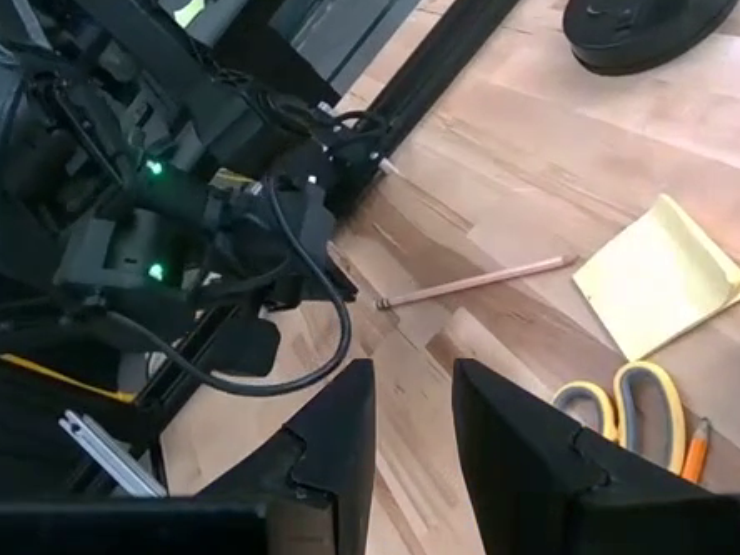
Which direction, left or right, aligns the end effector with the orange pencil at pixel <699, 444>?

right

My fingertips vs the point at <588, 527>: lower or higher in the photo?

Higher

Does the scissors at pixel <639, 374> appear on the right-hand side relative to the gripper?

Yes

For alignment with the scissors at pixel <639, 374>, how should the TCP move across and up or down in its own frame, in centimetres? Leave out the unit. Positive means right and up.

[14.0, -9.7]

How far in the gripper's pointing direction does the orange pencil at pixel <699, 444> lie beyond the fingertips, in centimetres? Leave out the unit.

12.9

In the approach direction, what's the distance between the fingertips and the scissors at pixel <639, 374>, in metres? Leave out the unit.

0.170

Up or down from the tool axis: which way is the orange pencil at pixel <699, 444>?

down

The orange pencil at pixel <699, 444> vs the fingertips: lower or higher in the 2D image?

Lower

